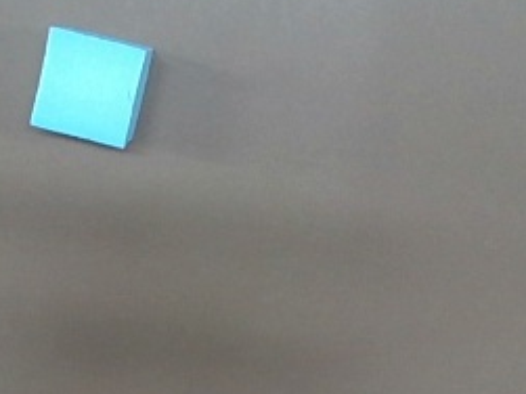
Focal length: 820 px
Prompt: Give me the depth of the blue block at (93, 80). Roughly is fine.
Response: 50 centimeters

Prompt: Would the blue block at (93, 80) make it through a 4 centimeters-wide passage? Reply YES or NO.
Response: NO

